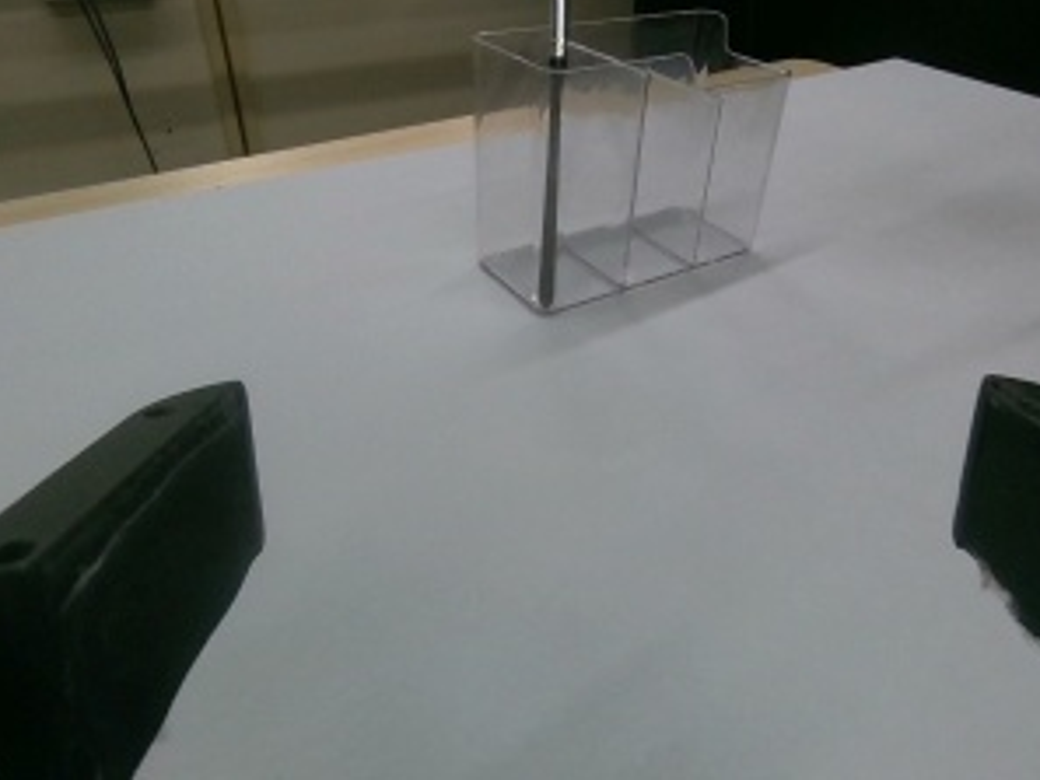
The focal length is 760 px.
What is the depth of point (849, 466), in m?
0.250
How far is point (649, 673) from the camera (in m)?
0.189
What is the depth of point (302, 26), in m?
1.426
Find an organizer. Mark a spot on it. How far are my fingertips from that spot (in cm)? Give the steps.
Where the fingertips would meet: at (598, 410), depth ~ 11.4 cm
Organizer: at (628, 134), depth ~ 28.9 cm
Forward = object depth - fingertip depth = 28.9 - 11.4 = 17.5 cm
Right of the fingertips ~ 2.7 cm
Down from the fingertips ~ -9.4 cm
Straight-line distance = sqrt(forward**2 + right**2 + down**2) = sqrt(17.5**2 + 2.7**2 + (-9.4)**2) = 20.0 cm
